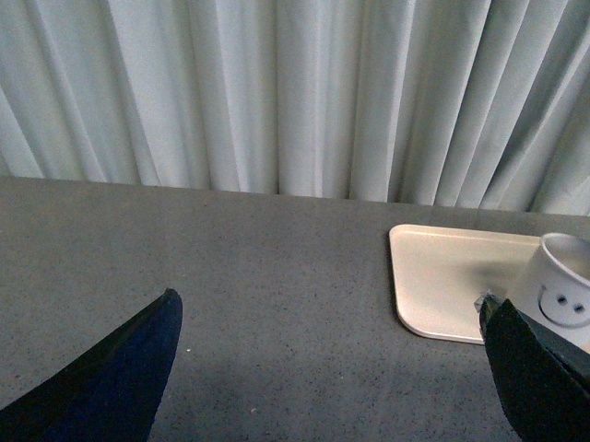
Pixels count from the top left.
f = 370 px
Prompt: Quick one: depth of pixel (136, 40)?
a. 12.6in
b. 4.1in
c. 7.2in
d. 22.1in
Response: d.

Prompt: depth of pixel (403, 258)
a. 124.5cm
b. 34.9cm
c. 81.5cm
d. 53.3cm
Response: d.

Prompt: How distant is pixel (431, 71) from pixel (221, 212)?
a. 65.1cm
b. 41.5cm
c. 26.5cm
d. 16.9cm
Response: b.

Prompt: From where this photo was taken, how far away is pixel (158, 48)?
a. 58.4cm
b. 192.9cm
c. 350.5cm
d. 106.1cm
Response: a.

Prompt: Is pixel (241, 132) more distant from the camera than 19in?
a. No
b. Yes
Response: b.

